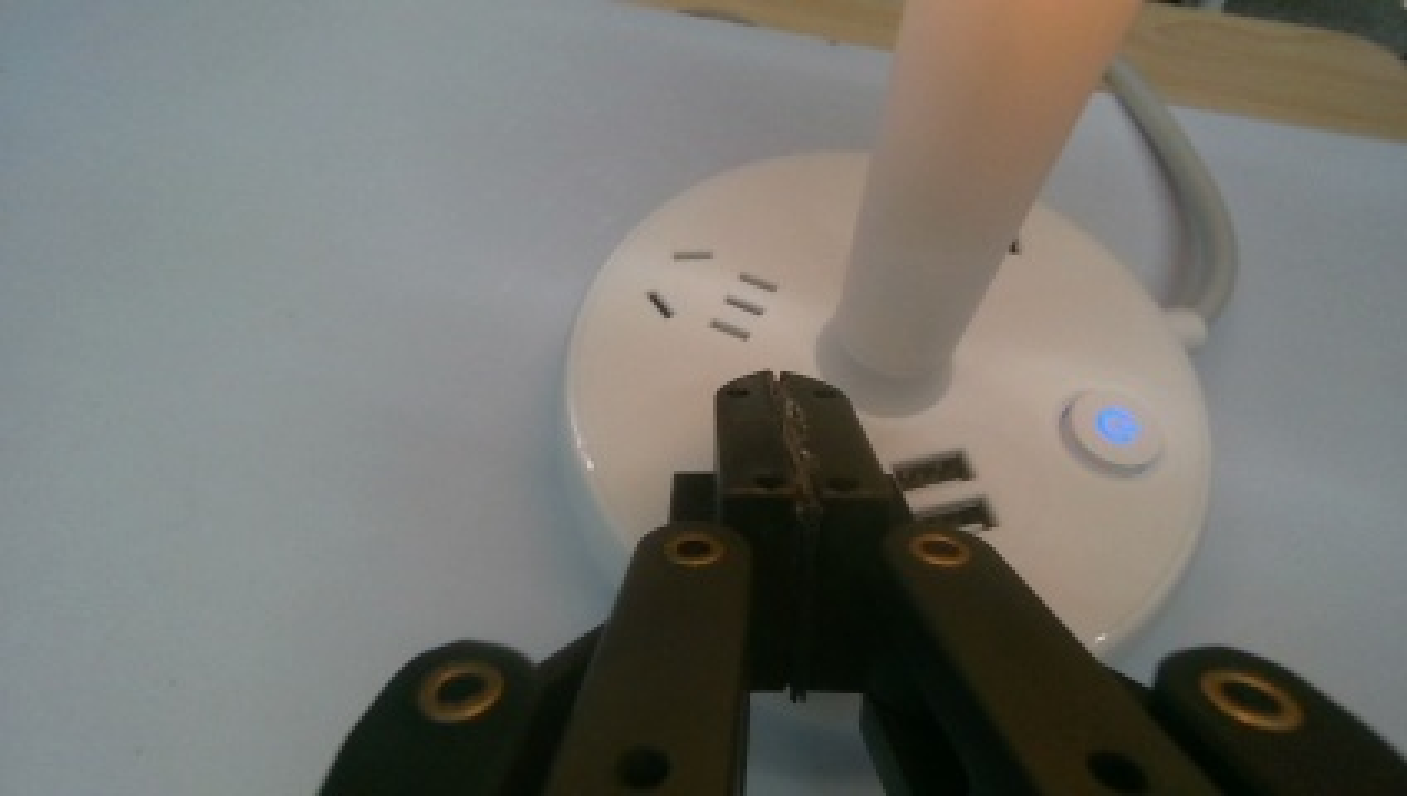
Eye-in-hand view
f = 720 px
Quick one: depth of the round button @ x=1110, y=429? 12.6 cm
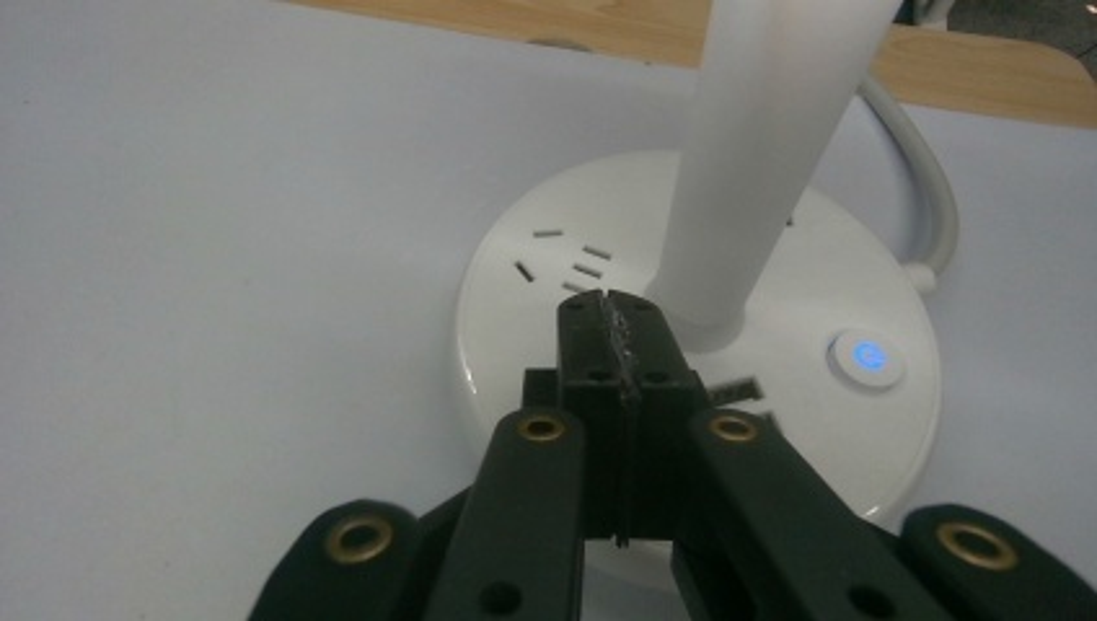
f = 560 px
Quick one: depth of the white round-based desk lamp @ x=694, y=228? 10.9 cm
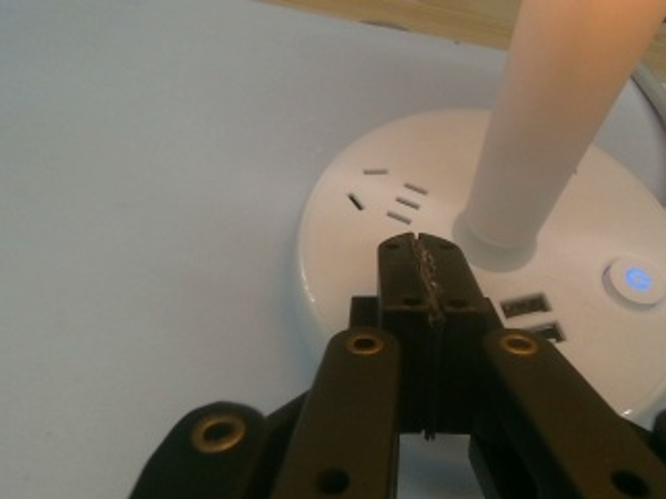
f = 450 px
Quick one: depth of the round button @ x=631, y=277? 12.9 cm
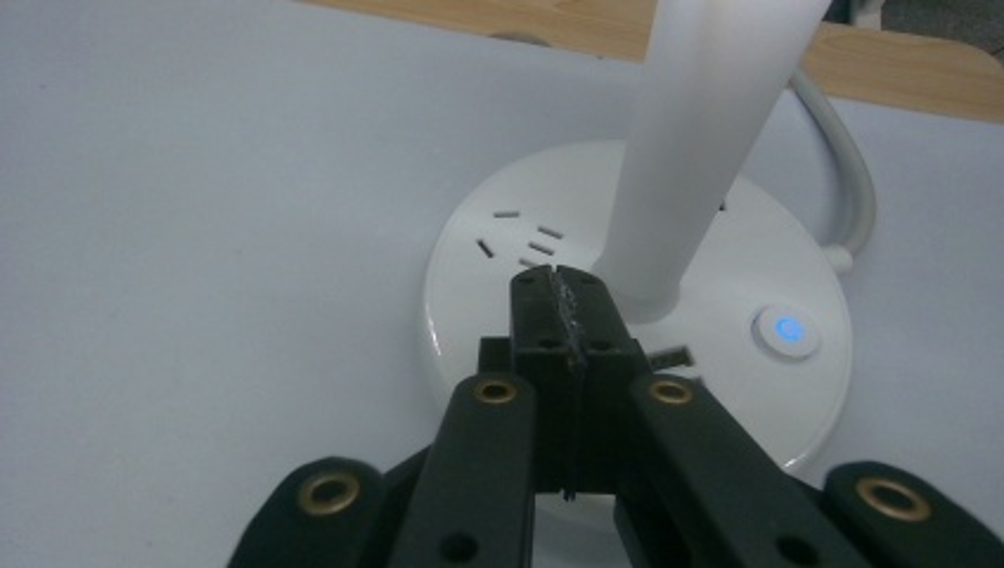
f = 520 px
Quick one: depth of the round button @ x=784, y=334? 13.4 cm
